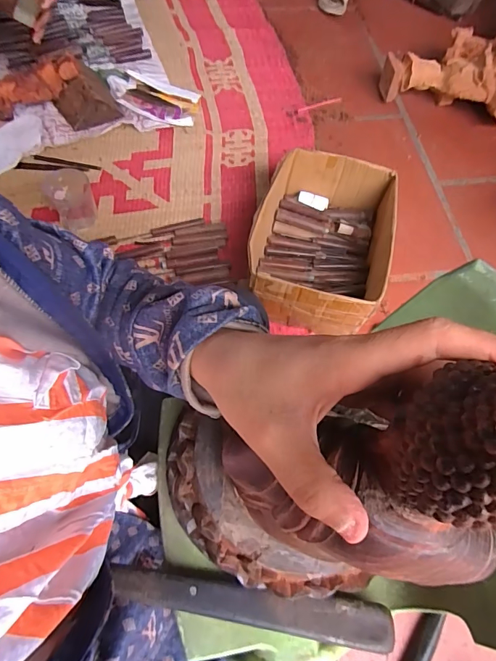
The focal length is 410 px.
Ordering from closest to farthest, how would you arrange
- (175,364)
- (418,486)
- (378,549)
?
1. (418,486)
2. (378,549)
3. (175,364)

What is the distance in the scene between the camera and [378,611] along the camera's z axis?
396 mm

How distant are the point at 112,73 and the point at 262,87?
38.7cm

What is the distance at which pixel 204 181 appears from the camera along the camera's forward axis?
95.5 cm

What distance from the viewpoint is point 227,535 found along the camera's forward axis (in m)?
0.327

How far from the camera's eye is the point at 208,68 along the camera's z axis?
3.516ft

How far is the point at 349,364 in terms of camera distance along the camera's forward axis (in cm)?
16.7

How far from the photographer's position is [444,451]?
132 mm

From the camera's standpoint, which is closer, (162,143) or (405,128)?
(162,143)

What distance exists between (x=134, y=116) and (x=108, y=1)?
0.452m

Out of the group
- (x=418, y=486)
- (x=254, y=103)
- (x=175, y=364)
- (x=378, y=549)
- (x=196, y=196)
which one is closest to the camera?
(x=418, y=486)

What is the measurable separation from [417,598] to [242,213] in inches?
30.77

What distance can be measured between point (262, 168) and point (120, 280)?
757 mm

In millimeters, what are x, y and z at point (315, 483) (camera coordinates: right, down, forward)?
(27, 62, 166)

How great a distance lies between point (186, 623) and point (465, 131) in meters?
1.288

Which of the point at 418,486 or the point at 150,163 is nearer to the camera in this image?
the point at 418,486

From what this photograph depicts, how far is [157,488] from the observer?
45.7 centimetres

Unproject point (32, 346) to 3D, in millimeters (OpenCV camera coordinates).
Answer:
(-133, 9, 252)

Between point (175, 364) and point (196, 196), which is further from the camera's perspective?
point (196, 196)

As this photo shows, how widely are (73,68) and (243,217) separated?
0.502m

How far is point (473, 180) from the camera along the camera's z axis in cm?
102.1

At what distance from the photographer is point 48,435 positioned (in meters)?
0.250

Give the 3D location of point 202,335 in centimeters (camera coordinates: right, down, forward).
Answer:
(-2.5, 0.3, 22.5)
